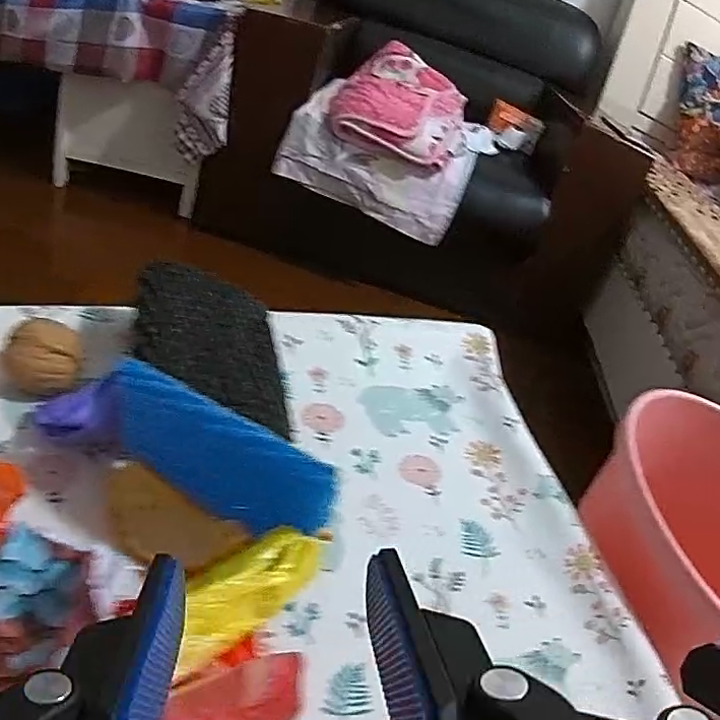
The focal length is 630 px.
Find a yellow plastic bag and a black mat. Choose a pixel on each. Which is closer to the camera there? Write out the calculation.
Yellow plastic bag: at (260, 584), depth ≈ 19.3 cm
Black mat: at (208, 344), depth ≈ 28.5 cm
Comparison: 19.3 < 28.5
Answer: yellow plastic bag
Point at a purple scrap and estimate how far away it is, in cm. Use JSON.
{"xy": [73, 410], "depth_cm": 25.8}
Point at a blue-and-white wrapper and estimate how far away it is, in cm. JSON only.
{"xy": [38, 589], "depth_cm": 16.2}
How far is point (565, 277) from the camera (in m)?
1.26
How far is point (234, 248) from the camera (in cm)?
141.5
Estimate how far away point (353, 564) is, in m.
0.27
